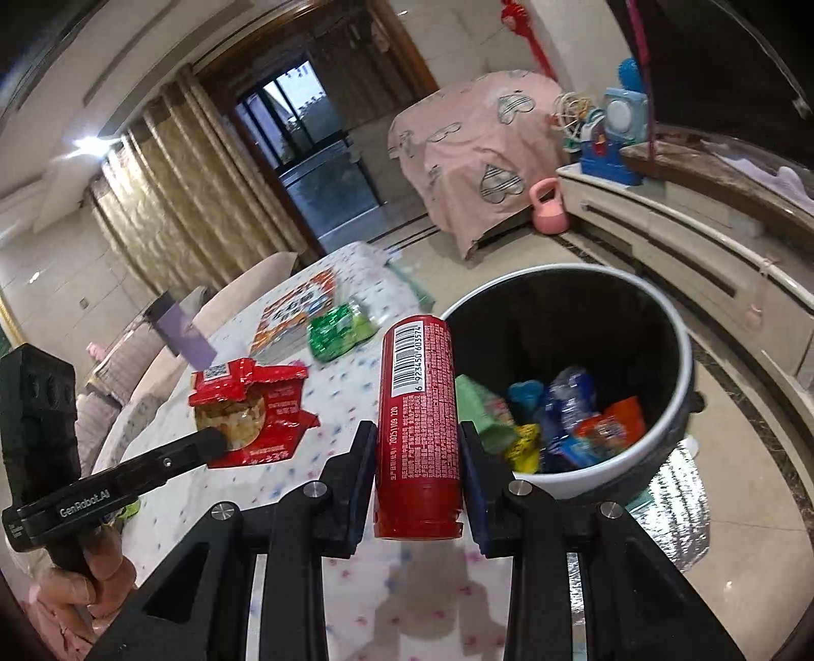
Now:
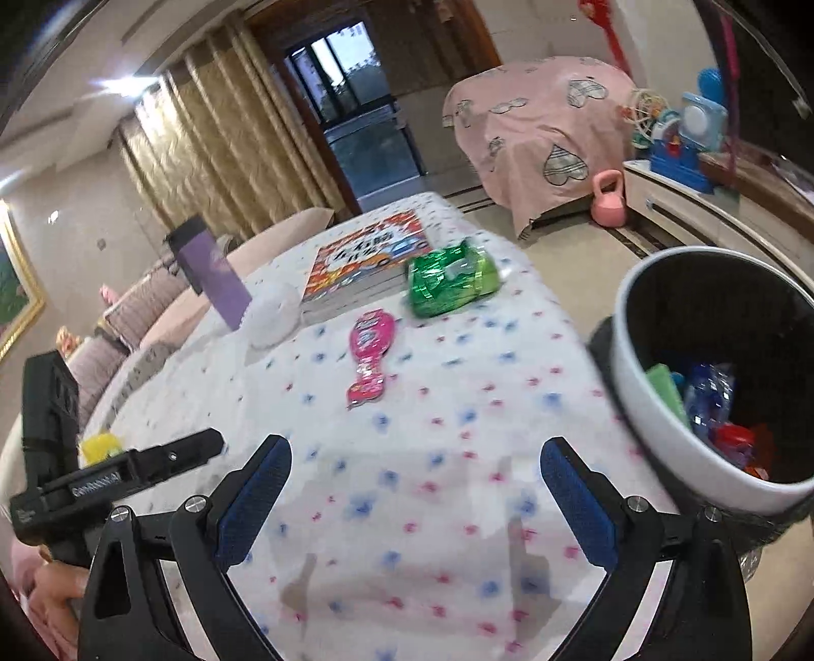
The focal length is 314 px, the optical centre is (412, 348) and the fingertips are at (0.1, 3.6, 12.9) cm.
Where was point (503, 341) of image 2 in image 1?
[367, 375]
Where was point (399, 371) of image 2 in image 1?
[305, 403]
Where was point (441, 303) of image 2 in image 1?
[330, 352]
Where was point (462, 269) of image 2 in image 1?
[345, 323]
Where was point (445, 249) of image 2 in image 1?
[339, 307]
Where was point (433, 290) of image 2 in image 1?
[325, 342]
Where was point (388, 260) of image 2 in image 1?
[305, 318]
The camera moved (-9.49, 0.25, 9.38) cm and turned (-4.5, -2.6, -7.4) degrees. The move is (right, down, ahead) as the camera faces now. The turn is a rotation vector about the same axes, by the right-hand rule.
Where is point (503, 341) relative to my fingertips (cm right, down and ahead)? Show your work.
Same point in image 1: (367, 375)
Lens distortion: small
Corrected for the turn = (367, 375) rotated by (4.5, 2.6, 7.4) degrees = (380, 345)
Shift in x = 380 - 503 = -123 px
Pixels from centre = 380 - 412 = -32 px
Depth = (focal length × move right - pixels from centre × move ahead) / shift = (314 × (-9.49) - (-32) × 9.38) / (-123) = (-2979.86 - (-300.16)) / (-123) = -2679.7 / (-123) = 21.8 cm
Right of the camera ≈ 6.6 cm
Down from the camera ≈ -0.5 cm
From the fingertips = (right, down, depth) - fingertips = (6.6, -0.5, 21.8) - (0.1, 3.6, 12.9) = (6.5, -4.1, 8.9) cm
Between the fingers? no
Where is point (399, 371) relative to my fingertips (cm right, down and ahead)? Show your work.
Same point in image 1: (305, 403)
Lens distortion: too large to triangulate
Depth ≈ 22.9 cm
Right of the camera = (x - centre x) × depth / focal length = (399 - 412) × 22.9 / 314 = -0.9 cm
Down from the camera = (y - centre y) × depth / focal length = (371 - 348) × 22.9 / 314 = 1.7 cm
From the fingertips = (right, down, depth) - fingertips = (-0.9, 1.7, 22.9) - (0.1, 3.6, 12.9) = (-1.0, -1.9, 10.0) cm
Between the fingers? no
